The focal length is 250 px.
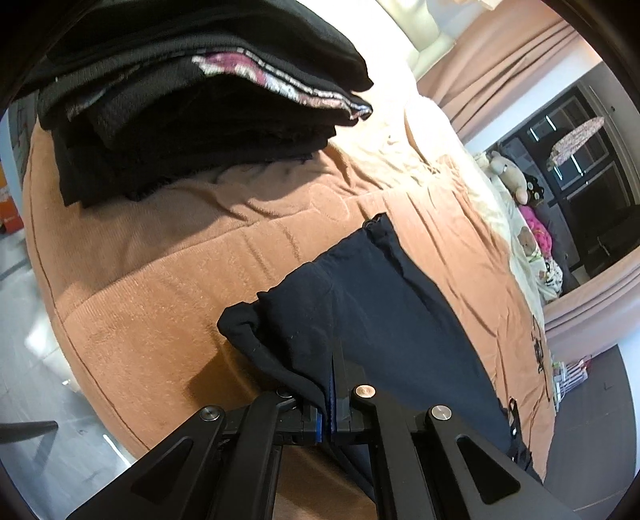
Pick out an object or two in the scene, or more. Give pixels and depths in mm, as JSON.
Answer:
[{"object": "orange-brown blanket", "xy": [159, 288], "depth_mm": 112}]

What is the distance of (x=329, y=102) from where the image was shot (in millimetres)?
152

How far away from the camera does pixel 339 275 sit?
0.640ft

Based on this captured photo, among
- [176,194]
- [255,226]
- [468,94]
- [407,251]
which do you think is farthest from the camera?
[468,94]

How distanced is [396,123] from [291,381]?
62.9cm

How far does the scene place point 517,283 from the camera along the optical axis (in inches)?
28.17

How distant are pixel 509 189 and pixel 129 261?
5.645 ft

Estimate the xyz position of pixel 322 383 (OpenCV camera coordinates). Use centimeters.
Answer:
(0.1, 3.9, 8.3)

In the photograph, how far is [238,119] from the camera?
11.8 cm

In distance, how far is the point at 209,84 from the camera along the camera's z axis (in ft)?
0.223

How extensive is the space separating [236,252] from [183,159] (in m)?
0.073

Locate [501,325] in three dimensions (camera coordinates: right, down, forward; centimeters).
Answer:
(41.0, 11.1, 44.0)

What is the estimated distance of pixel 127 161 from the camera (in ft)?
0.290

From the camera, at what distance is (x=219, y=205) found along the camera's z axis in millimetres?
162

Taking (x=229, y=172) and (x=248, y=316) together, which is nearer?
(x=248, y=316)

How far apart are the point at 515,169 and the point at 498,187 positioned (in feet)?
0.680

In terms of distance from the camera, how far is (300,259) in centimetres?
18.9
